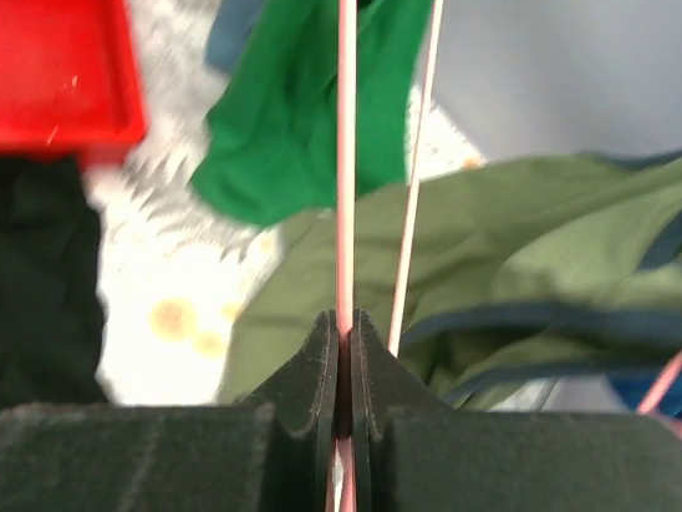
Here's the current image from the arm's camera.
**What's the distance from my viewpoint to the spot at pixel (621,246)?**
The spot at pixel (621,246) sits about 13.3 inches away.

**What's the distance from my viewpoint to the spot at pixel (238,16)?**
The spot at pixel (238,16) sits about 22.8 inches away.

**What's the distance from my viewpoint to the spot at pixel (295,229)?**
The spot at pixel (295,229) sits about 20.1 inches away.

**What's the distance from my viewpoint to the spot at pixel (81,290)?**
The spot at pixel (81,290) sits about 16.3 inches away.

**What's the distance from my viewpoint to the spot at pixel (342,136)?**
The spot at pixel (342,136) sits about 4.8 inches away.

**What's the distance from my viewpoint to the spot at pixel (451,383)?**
The spot at pixel (451,383) sits about 15.1 inches away.

